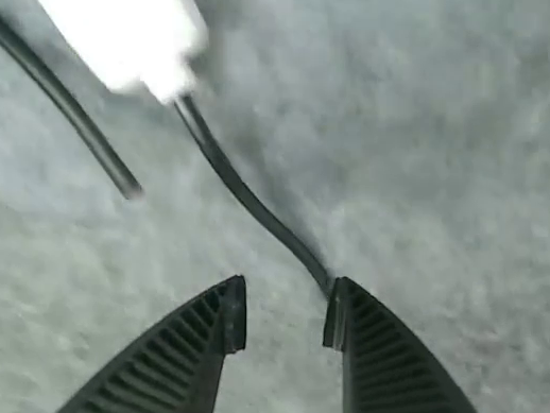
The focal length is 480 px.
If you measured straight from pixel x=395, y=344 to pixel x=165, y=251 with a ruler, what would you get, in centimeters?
8.9 centimeters
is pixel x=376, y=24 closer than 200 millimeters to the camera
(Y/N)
Y
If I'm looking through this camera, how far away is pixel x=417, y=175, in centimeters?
15.0 centimeters
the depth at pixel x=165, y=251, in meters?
0.163 meters
